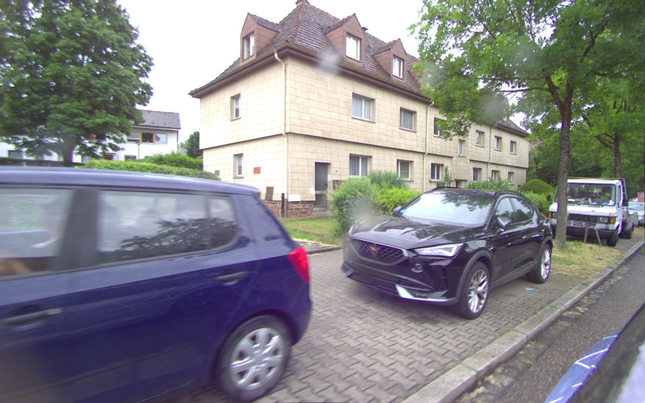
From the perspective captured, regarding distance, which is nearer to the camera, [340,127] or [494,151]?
[340,127]

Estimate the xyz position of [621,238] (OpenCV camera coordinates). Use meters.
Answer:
(11.30, 1.48, 12.40)

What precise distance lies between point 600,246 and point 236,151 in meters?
14.0

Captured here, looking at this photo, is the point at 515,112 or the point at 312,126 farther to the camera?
the point at 312,126

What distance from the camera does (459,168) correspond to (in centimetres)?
2204

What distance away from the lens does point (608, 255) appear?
831 cm

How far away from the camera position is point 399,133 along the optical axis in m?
17.3

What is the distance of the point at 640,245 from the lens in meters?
10.8

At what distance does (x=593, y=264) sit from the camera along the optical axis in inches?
289

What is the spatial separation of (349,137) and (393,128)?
11.2ft

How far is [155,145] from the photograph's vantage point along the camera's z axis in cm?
3857

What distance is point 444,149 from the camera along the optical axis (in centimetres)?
2060

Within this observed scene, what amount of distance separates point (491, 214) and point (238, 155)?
13418 millimetres

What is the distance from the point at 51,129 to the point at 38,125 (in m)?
5.00

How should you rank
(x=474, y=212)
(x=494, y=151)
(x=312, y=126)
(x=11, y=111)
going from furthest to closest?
1. (x=494, y=151)
2. (x=11, y=111)
3. (x=312, y=126)
4. (x=474, y=212)

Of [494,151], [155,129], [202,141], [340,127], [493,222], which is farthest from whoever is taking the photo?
[155,129]

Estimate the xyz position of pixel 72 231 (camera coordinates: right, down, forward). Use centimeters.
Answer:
(-120, 16, 162)

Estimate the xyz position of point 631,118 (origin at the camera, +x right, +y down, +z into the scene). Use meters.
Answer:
(14.77, -3.62, 15.75)

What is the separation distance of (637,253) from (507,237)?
8.47 m

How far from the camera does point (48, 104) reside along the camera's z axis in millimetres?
21065

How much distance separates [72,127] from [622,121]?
30627mm

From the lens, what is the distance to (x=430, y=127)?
19.3 m
